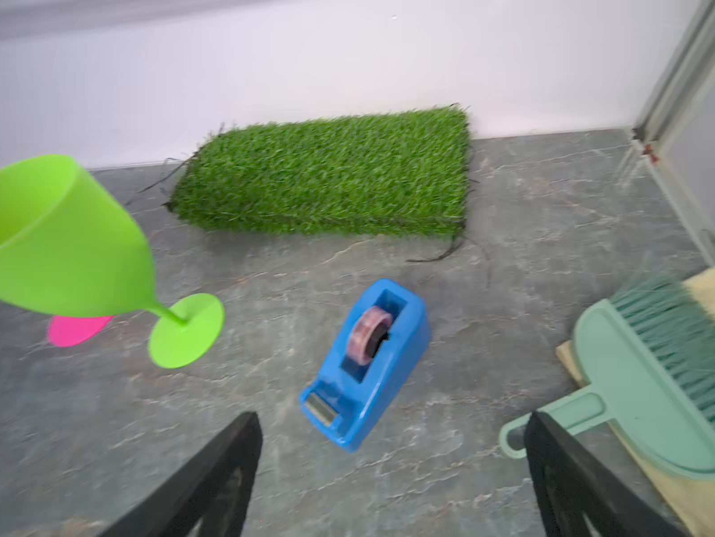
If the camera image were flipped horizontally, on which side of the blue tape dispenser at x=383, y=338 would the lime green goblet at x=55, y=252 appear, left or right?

Right.

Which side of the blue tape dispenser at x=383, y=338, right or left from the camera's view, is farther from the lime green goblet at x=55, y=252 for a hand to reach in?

Right.

